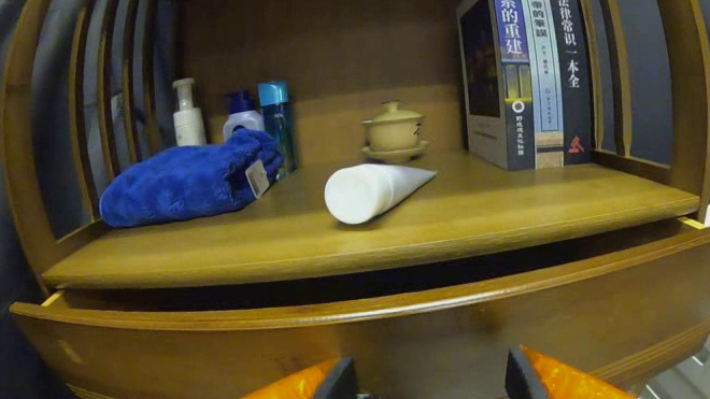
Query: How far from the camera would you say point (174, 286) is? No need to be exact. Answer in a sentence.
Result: Point (174, 286) lies at roughly 20 cm from the camera.
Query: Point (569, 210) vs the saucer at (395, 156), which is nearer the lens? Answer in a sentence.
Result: Out of point (569, 210) and the saucer at (395, 156), closest to the camera is point (569, 210).
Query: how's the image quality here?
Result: it's a bit soft and grainy, but lit well enough to make out the main objects.
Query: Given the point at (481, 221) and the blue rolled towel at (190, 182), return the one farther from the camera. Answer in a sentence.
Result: Ranking the point at (481, 221) and the blue rolled towel at (190, 182) by depth, the farther comes out as the blue rolled towel.
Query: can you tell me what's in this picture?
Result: it's a wooden cabinet shelf holding a blue towel, some bottles, a white tube, a lidded cup on a saucer and a few books, with a drawer partly open below and orange-tipped gripper fingers at the bottom edge.
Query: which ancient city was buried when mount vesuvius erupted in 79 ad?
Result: pompeii
